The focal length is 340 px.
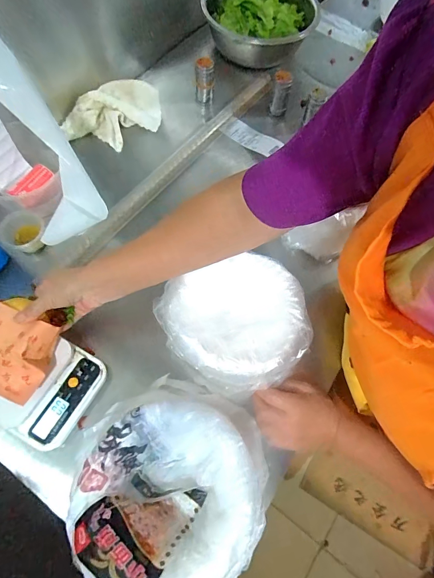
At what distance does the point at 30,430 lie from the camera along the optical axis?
18.30 inches

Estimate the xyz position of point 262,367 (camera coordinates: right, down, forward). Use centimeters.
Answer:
(5.6, 9.7, 41.6)

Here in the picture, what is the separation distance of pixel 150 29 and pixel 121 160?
46.0 centimetres

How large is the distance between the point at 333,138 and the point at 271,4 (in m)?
0.807

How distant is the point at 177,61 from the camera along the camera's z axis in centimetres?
82.8

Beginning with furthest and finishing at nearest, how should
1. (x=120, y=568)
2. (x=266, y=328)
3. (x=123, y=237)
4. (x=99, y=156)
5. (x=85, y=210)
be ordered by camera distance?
(x=99, y=156)
(x=123, y=237)
(x=85, y=210)
(x=266, y=328)
(x=120, y=568)

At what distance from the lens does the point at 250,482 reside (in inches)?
14.20

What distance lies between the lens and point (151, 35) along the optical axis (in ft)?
3.011

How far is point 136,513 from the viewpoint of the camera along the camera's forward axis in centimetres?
37.7

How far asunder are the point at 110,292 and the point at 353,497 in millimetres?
1164

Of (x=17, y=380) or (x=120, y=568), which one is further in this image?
(x=17, y=380)

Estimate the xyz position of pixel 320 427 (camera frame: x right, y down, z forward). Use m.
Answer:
(0.143, 0.189, 0.463)

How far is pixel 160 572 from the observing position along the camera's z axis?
1.120 feet

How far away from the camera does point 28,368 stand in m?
0.443

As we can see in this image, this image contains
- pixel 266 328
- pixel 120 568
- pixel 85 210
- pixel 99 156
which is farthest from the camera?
pixel 99 156

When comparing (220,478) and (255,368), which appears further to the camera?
(255,368)

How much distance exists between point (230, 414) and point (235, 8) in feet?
2.935

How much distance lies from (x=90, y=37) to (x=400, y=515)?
1674 mm

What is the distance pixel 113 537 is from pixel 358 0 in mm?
1347

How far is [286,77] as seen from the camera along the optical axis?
0.672 metres

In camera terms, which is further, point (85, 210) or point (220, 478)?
point (85, 210)

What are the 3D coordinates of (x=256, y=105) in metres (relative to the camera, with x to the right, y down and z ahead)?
(0.091, -0.418, 0.751)

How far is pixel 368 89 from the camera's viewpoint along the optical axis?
0.731 feet
